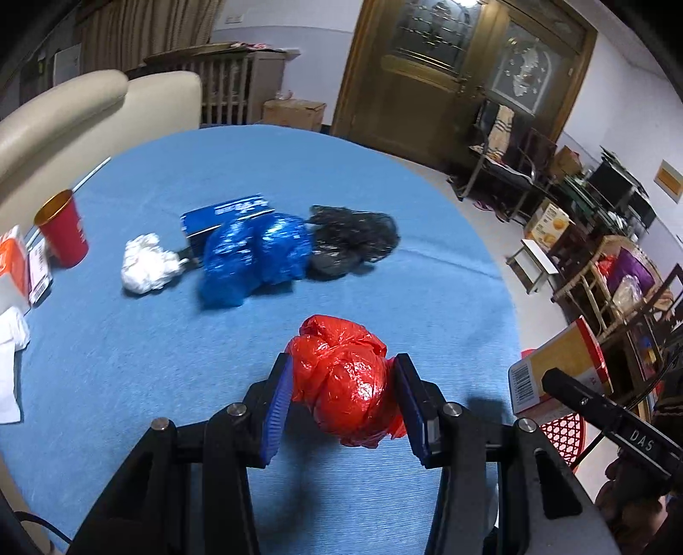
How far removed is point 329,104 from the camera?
198.7 cm

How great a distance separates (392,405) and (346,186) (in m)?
0.38

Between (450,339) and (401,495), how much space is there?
0.16 meters

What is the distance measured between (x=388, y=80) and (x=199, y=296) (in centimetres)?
251.6

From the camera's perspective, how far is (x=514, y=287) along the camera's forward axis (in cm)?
138.0

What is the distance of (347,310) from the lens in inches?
9.96

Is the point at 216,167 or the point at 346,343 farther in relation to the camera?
the point at 216,167

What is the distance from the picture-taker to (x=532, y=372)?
15.4 cm

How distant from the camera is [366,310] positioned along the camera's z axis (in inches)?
10.14

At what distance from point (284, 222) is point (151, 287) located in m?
0.15

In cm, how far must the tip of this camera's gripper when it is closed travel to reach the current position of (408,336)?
13.4

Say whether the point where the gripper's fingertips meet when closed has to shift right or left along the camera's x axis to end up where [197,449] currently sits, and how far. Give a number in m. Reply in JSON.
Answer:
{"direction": "left", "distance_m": 0.042}

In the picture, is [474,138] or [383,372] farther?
[474,138]

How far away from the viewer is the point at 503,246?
1670 millimetres

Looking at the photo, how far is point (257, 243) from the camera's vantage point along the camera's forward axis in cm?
20.8

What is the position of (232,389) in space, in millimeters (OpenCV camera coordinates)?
(-84, 75, 182)

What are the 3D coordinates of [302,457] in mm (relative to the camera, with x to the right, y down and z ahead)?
(-28, 119, 162)

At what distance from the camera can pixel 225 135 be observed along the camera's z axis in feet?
1.64

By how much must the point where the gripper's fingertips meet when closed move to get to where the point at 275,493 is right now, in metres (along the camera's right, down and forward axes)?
(-0.045, 0.105, 0.009)

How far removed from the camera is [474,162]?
2076 mm

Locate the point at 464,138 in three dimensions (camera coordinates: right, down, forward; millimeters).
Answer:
(1217, -1516, 2036)

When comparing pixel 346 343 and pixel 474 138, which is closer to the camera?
pixel 346 343

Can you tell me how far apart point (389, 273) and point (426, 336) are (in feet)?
0.28

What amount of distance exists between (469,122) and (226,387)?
275.2 centimetres

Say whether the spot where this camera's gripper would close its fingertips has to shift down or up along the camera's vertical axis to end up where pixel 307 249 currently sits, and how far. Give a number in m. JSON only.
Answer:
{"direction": "up", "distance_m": 0.073}

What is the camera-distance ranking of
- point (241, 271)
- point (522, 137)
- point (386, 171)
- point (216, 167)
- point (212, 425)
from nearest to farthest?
1. point (212, 425)
2. point (241, 271)
3. point (216, 167)
4. point (386, 171)
5. point (522, 137)

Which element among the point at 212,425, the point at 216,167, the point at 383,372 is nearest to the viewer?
the point at 212,425
